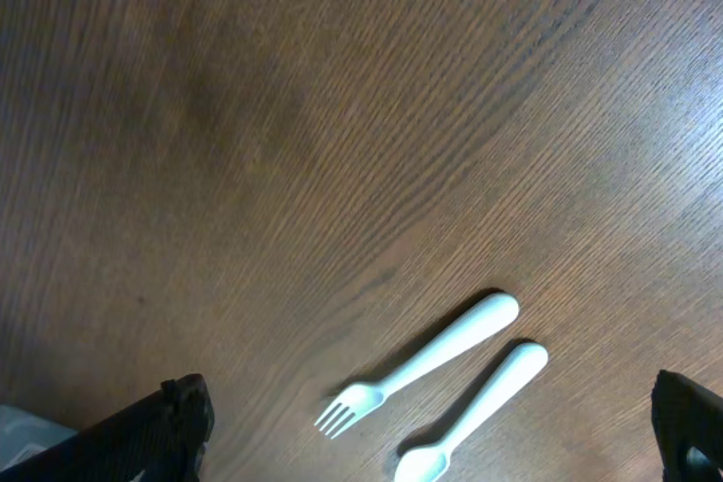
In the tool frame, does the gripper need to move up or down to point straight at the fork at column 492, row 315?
In the gripper frame, the vertical direction toward the fork at column 492, row 315 is down.
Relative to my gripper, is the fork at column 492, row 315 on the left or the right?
For alignment with the fork at column 492, row 315, the direction of travel is right.
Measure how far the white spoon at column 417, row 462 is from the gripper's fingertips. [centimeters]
The white spoon at column 417, row 462 is located 24.6 cm from the end effector's fingertips.
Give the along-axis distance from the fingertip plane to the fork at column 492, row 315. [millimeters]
For the fingertips to be even with the fork at column 492, row 315, the arm must advance 135 mm.
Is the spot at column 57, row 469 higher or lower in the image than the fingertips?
In the image, the spot at column 57, row 469 appears lower than the fingertips.
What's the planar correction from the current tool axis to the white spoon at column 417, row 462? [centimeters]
The in-plane displacement from the gripper axis to the white spoon at column 417, row 462 amounts to 0.3 cm left and 20.1 cm down.
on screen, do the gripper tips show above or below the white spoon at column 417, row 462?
In the picture, the gripper tips are above the white spoon at column 417, row 462.
